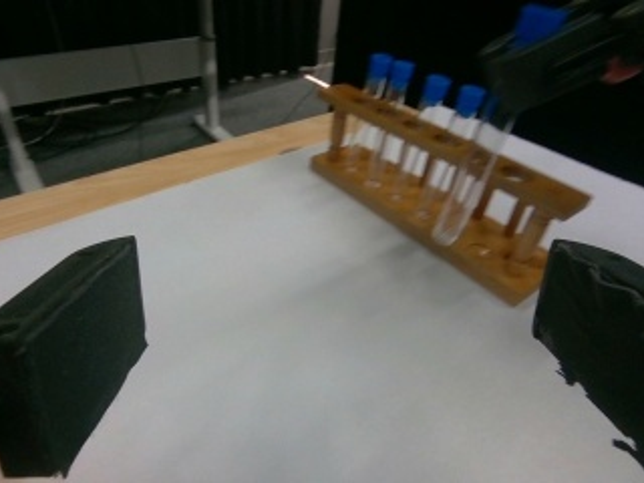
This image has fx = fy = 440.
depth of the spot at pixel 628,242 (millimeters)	409
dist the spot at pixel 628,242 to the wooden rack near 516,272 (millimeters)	155
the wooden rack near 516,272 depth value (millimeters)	333
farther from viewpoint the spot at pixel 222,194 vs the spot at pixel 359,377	spot at pixel 222,194
